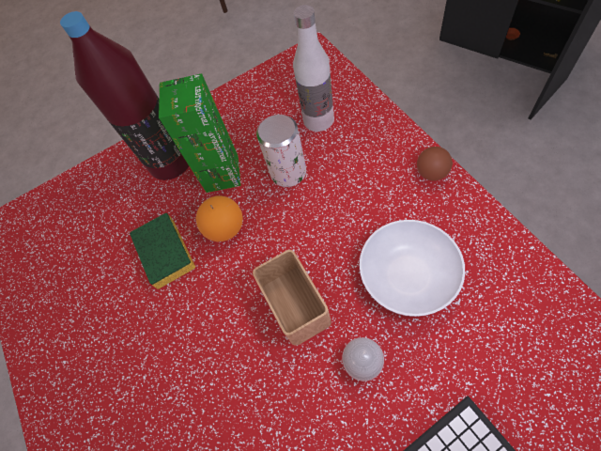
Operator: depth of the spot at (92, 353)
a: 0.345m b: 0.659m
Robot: b
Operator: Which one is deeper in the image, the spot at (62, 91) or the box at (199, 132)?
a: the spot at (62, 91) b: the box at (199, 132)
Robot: a
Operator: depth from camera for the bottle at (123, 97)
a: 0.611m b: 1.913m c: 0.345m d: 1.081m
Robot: a
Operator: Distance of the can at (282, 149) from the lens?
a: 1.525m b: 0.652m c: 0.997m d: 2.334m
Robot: b
